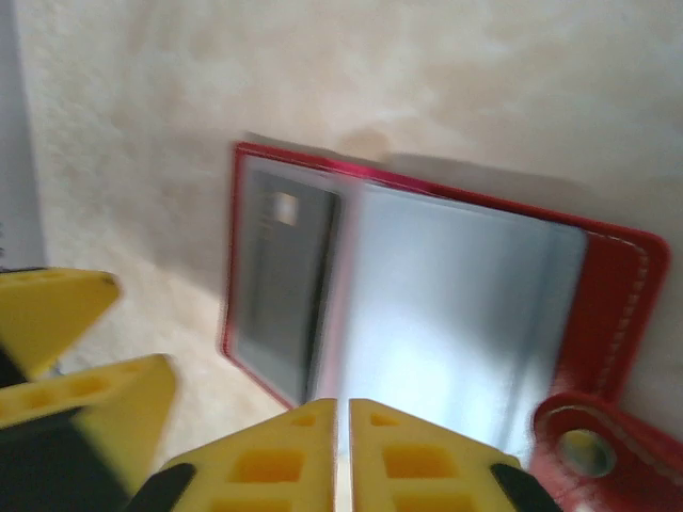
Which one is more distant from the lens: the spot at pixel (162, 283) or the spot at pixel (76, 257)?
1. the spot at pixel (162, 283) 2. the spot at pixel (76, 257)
2
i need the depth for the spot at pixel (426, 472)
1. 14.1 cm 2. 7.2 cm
2
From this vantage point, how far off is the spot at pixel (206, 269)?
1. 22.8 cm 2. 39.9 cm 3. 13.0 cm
1
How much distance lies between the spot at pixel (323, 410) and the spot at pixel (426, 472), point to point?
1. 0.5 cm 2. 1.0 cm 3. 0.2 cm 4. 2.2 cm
4
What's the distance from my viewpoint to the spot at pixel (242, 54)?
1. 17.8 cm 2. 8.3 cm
1
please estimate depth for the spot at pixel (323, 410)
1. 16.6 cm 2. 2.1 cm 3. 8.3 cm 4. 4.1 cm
3
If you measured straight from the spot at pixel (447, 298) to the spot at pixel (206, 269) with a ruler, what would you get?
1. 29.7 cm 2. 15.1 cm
2
